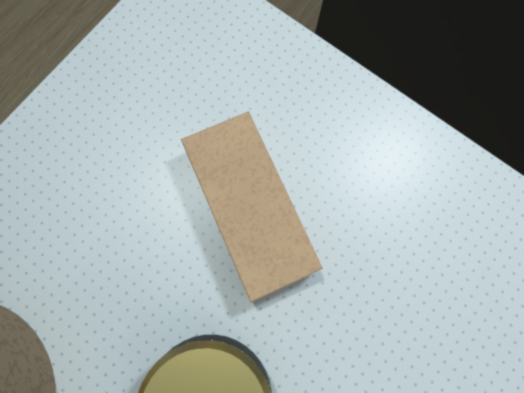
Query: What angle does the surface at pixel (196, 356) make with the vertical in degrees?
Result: Around 90 deg
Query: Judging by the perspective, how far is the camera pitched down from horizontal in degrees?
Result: Around 78 deg
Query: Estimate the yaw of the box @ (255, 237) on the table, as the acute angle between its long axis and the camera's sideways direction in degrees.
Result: Around 66 deg
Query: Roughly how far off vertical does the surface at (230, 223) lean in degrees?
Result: Around 90 deg
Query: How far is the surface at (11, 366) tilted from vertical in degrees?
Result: Around 0 deg
